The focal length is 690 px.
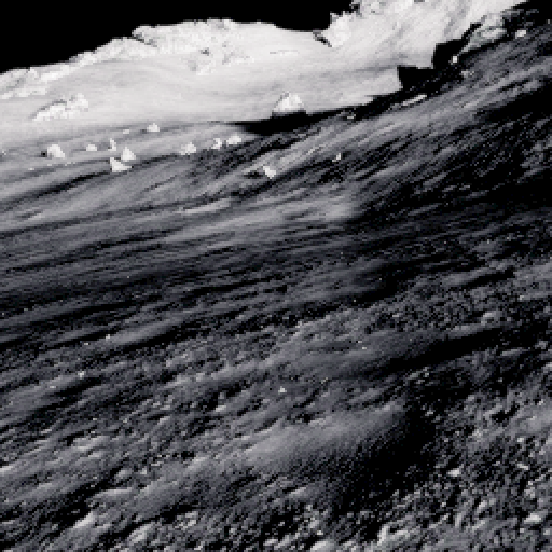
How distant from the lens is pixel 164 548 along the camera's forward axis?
2751 millimetres

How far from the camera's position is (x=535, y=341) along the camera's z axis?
4438mm

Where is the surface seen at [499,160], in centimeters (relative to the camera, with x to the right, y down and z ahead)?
(805, -401, 2503)

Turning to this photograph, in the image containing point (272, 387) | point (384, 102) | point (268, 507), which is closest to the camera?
point (268, 507)

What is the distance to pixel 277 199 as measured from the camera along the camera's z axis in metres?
30.8

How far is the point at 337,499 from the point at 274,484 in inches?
14.9

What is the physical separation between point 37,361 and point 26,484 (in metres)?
3.16

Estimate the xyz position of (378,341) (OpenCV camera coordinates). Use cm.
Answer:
(79, 51, 522)

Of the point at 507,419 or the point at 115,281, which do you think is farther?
the point at 115,281

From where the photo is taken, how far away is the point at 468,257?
27.4 feet

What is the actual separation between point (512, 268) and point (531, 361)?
331 cm

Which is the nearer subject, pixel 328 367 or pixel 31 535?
pixel 31 535

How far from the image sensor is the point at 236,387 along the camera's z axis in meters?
4.72

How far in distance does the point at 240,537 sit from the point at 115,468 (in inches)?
46.4

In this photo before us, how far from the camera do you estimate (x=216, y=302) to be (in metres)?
8.27

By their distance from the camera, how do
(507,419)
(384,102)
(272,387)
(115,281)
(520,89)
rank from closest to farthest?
(507,419) < (272,387) < (115,281) < (520,89) < (384,102)

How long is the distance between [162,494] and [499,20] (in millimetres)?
72331

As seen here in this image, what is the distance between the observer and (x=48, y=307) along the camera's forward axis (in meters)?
10.4

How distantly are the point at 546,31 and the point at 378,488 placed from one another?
62.8m

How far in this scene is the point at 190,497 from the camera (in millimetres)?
3169

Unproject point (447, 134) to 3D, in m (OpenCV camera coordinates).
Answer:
(8.32, -6.52, 33.99)

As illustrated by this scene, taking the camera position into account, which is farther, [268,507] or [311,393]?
[311,393]

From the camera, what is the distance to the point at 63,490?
3521 mm
